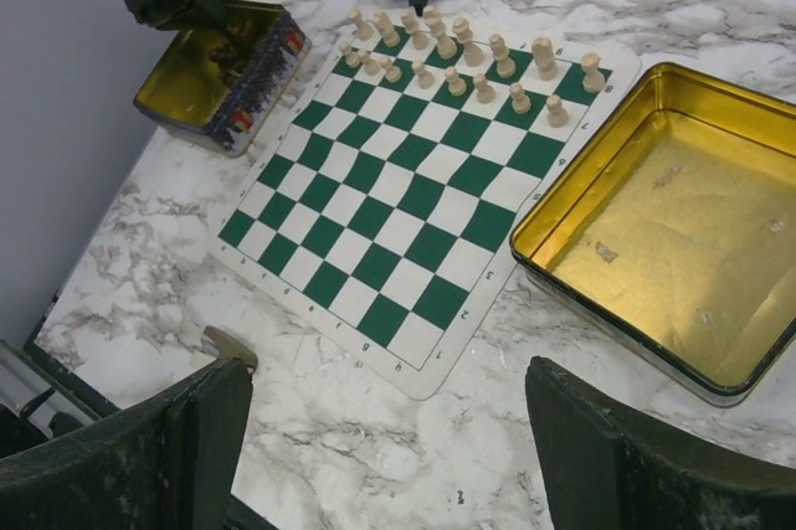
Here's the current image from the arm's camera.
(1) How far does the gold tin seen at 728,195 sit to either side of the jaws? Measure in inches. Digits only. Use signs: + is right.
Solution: 9
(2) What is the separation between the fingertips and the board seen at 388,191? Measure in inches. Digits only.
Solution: 15
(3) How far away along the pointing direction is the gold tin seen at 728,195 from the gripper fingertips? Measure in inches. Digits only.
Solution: 8
